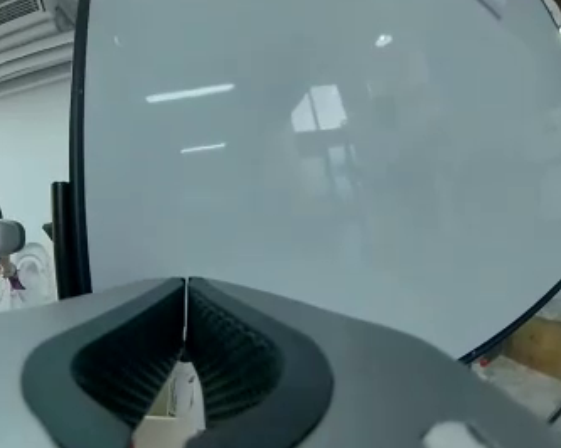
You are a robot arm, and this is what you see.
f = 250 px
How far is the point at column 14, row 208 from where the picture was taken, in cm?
165.0 centimeters

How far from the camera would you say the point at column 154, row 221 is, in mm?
253 millimeters

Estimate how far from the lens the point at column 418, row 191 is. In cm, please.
33.6 centimeters

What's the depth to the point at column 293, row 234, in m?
0.297 meters

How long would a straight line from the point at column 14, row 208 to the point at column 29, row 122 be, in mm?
950 millimeters

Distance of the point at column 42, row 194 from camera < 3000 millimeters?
Yep

